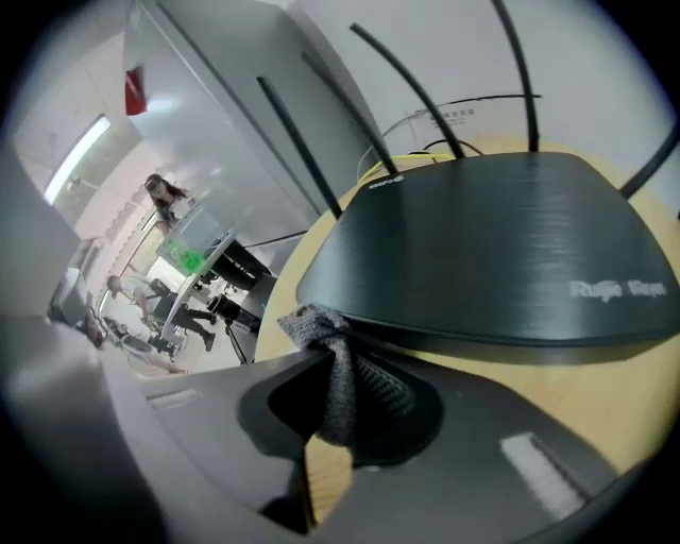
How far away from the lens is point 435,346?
6.7 centimetres

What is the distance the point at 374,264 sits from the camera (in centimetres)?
9.7

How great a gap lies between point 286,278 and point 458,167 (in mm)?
242

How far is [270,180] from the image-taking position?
287 mm

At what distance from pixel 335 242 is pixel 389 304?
7.5 centimetres

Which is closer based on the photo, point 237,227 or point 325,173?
point 325,173

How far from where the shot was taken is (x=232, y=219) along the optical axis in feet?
1.70

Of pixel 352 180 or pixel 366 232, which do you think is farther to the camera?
pixel 352 180

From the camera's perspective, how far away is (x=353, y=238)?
125 mm

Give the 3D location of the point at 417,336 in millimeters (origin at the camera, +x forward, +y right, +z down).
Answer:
(65, 34, 31)

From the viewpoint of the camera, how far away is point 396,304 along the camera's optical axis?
0.241 feet

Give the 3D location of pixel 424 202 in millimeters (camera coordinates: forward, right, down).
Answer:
(109, 63, -50)

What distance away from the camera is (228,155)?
0.865 feet

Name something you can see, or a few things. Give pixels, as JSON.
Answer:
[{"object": "grey knitted cloth", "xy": [342, 375]}, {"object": "table", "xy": [606, 386]}, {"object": "router", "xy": [499, 250]}]

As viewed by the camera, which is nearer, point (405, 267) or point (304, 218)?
point (405, 267)

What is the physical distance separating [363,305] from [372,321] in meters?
0.01

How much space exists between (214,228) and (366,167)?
82.2cm

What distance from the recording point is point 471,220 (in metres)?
0.08
